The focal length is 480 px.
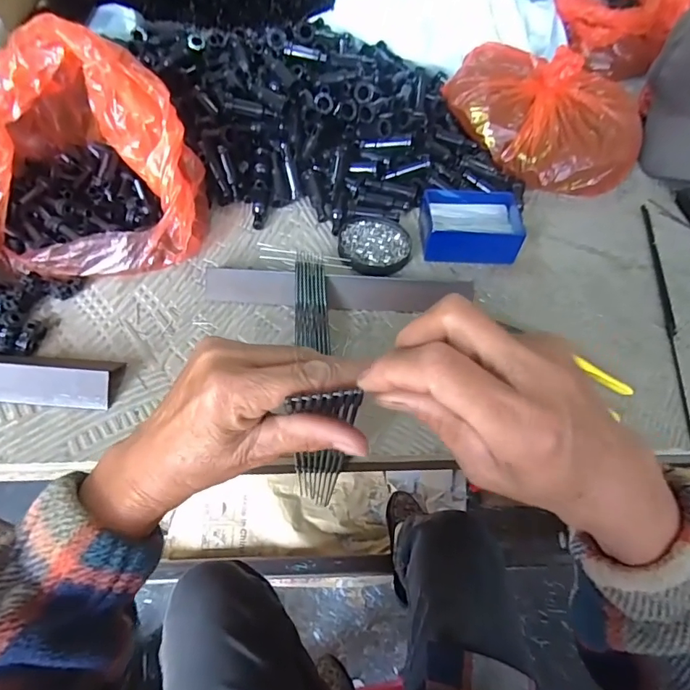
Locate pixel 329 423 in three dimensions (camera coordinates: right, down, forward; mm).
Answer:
(-7, 35, 215)

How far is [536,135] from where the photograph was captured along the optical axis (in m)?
0.642

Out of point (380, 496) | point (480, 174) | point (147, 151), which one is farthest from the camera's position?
point (380, 496)

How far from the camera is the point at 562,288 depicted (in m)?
0.566

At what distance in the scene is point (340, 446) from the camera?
214 millimetres

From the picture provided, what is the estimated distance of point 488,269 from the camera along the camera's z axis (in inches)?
22.57

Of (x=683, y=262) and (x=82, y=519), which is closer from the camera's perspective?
(x=82, y=519)

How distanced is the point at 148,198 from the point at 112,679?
0.468 meters

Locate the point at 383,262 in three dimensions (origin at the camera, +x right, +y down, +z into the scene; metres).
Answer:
(0.045, -0.096, 0.559)

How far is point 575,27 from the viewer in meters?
0.864

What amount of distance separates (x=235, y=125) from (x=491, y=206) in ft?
1.086

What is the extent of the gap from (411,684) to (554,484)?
18.51 inches

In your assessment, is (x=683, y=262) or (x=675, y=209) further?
(x=675, y=209)

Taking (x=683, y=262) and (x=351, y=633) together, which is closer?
(x=683, y=262)

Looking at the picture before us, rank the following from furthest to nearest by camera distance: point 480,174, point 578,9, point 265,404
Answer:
1. point 578,9
2. point 480,174
3. point 265,404

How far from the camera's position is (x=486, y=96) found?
0.651 m

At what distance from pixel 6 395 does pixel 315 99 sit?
19.26 inches

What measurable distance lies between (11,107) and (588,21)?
911mm

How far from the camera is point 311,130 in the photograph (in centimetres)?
60.8

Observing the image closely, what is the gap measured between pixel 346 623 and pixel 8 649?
0.987 meters

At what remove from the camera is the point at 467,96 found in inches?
25.87

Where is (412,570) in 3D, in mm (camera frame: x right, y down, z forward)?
(83, 279, 597)

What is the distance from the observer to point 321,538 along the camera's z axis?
41.50 inches
